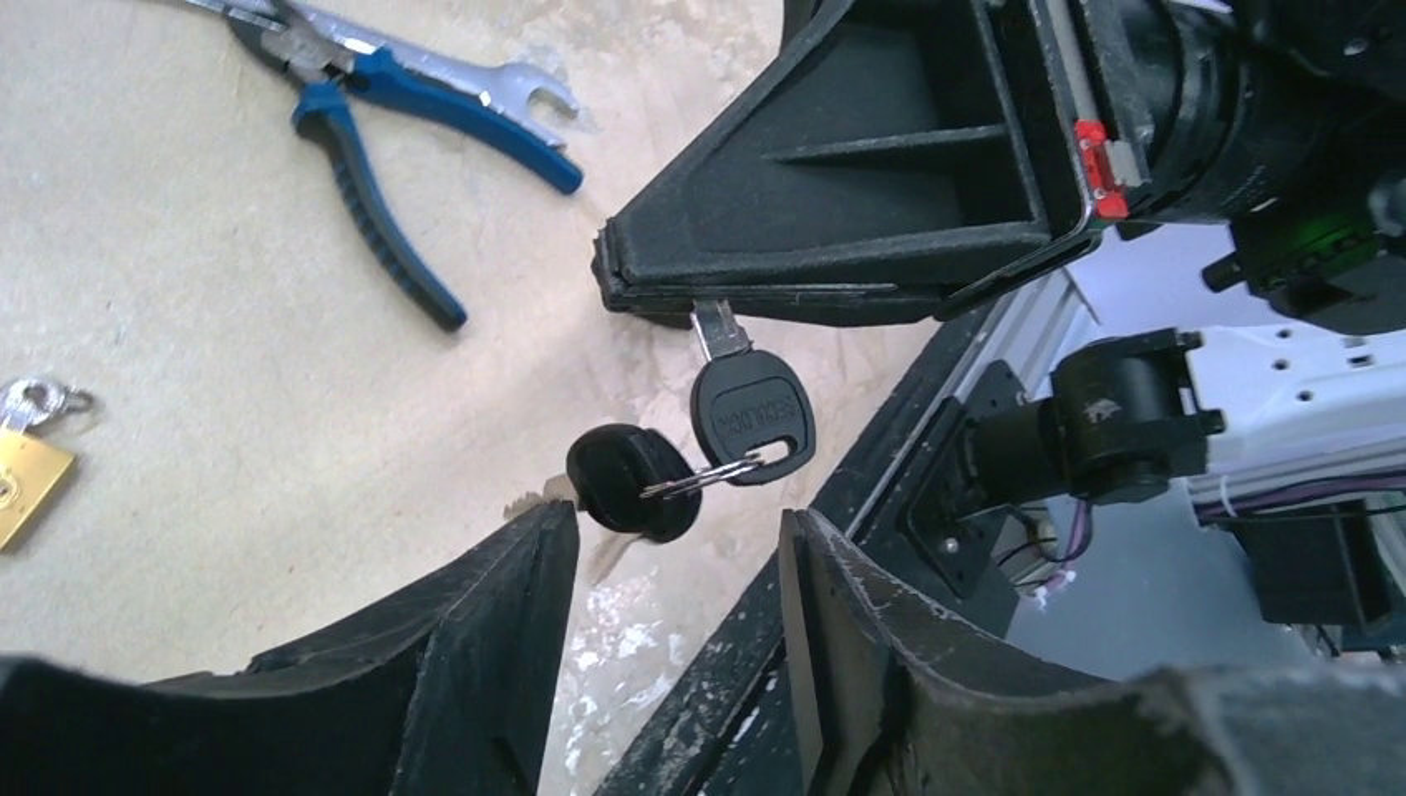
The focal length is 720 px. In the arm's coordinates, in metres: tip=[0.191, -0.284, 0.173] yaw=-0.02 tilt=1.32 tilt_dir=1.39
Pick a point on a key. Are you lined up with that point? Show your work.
Key: at (748, 405)
Where the gripper would land if lowered vertically: (675, 521)
Error right in the picture ≈ -0.005 m (measured in the arm's xy plane; from this camera angle, the point appears right of the landing spot)
Error up in the picture ≈ 0.013 m
Picture right, in the arm's axes = (cos(yaw), sin(yaw)) = (cos(-0.02), sin(-0.02)) = (1.000, -0.020)
Picture up, in the arm's axes = (-sin(yaw), cos(yaw)) = (0.020, 1.000)
Move = error right × picture right + error up × picture up = -0.005 × (1.000, -0.020) + 0.013 × (0.020, 1.000) = (-0.005, 0.013) m
Target = tip + move = (0.191, -0.284) + (-0.005, 0.013) = (0.186, -0.271) m
Distance to move = √((-0.005)² + 0.013²) = 0.014 m
Lined up (within 0.02 m)? 0.014 < 0.02, so yes
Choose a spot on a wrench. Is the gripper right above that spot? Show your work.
Wrench: at (504, 83)
Where the gripper would land if lowered vertically: (675, 521)
Error right in the picture ≈ -0.019 m
Error up in the picture ≈ 0.254 m
Picture right, in the arm's axes = (cos(yaw), sin(yaw)) = (cos(-0.02), sin(-0.02)) = (1.000, -0.020)
Picture up, in the arm's axes = (-sin(yaw), cos(yaw)) = (0.020, 1.000)
Move = error right × picture right + error up × picture up = -0.019 × (1.000, -0.020) + 0.254 × (0.020, 1.000) = (-0.014, 0.254) m
Target = tip + move = (0.191, -0.284) + (-0.014, 0.254) = (0.177, -0.030) m
Distance to move = √((-0.014)² + 0.254²) = 0.254 m
Lined up (within 0.02 m)? 0.254 ≥ 0.02, so no
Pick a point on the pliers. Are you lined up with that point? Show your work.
Pliers: at (329, 70)
Where the gripper would land if lowered vertically: (675, 521)
Error right in the picture ≈ -0.091 m
Error up in the picture ≈ 0.207 m
Picture right, in the arm's axes = (cos(yaw), sin(yaw)) = (cos(-0.02), sin(-0.02)) = (1.000, -0.020)
Picture up, in the arm's axes = (-sin(yaw), cos(yaw)) = (0.020, 1.000)
Move = error right × picture right + error up × picture up = -0.091 × (1.000, -0.020) + 0.207 × (0.020, 1.000) = (-0.087, 0.209) m
Target = tip + move = (0.191, -0.284) + (-0.087, 0.209) = (0.104, -0.075) m
Distance to move = √((-0.087)² + 0.209²) = 0.226 m
Lined up (within 0.02 m)? 0.226 ≥ 0.02, so no
